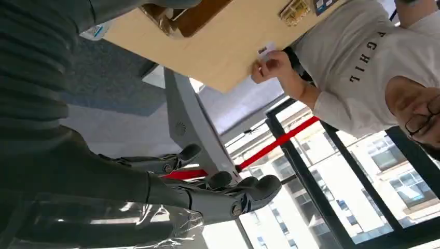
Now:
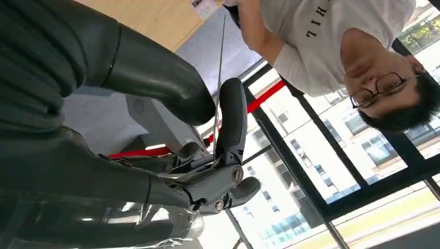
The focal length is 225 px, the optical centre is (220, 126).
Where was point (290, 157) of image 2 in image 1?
[314, 188]
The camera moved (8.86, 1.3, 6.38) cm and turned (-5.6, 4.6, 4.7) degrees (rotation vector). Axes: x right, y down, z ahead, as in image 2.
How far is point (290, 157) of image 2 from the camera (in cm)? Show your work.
Match in image 1: (314, 188)
Lens distortion: small
Corrected for the turn = (314, 188) rotated by (5.6, -4.6, -4.7) degrees = (295, 157)
Disparity in x = 295 - 290 = 5 px, too small to triangulate
Depth ≈ 317.0 cm
